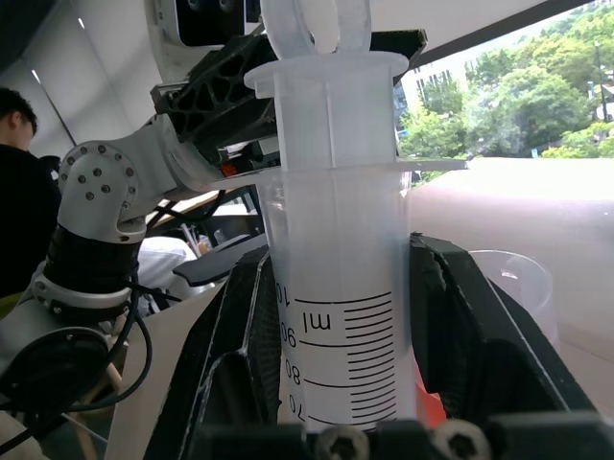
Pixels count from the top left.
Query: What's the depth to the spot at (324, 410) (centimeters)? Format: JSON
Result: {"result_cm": 8.9}
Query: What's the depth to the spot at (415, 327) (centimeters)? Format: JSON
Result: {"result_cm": 8.5}
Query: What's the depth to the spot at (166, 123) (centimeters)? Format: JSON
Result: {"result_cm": 20.5}
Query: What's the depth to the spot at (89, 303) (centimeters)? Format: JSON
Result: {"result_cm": 25.4}
